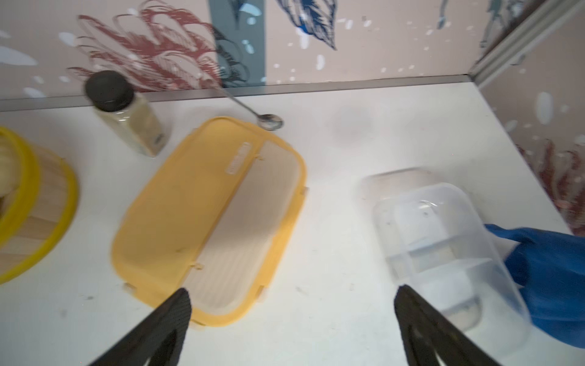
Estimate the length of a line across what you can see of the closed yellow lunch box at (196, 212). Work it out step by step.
Physical size: about 15.8 cm
Edges: (144, 188), (283, 253)
Size in the image = sqrt((283 - 144)^2 + (253 - 188)^2) = 153 px
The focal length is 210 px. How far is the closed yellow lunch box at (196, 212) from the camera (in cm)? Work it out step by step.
Distance = focal length * physical size / size in the image = 210 * 15.8 / 153 = 21.7 cm
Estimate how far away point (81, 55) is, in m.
0.303
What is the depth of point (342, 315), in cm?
27.3
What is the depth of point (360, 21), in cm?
38.1
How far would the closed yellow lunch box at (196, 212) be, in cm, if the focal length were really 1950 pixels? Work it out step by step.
Distance = focal length * physical size / size in the image = 1950 * 15.8 / 153 = 201.4 cm
